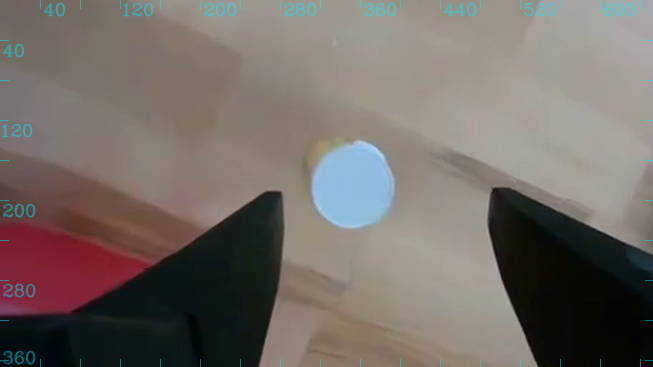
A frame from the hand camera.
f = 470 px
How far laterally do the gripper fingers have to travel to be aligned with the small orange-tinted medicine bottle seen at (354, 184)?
1.0 cm left.
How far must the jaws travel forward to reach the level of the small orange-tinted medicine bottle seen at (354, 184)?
3.4 cm.
